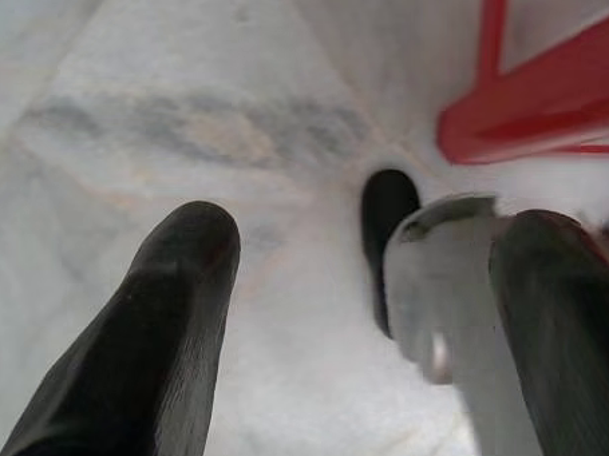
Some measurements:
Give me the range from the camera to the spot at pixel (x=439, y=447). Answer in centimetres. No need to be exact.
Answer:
About 67 cm.
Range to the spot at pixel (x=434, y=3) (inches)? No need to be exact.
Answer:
About 24 in.
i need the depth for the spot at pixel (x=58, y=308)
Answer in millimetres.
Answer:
About 667 mm.
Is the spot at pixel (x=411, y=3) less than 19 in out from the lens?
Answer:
No.
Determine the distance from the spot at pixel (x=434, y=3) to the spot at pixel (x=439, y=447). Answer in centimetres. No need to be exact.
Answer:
About 53 cm.
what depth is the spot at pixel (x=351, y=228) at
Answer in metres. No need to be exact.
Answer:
About 0.64 m.
